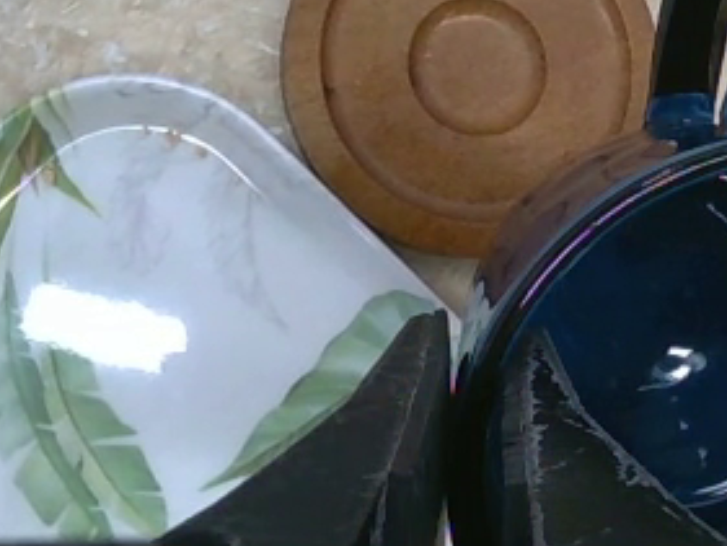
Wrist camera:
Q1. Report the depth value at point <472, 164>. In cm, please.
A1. About 28.4 cm from the camera.

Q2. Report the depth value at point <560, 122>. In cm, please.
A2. About 28.6 cm from the camera.

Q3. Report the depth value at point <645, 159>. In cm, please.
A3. About 12.4 cm from the camera.

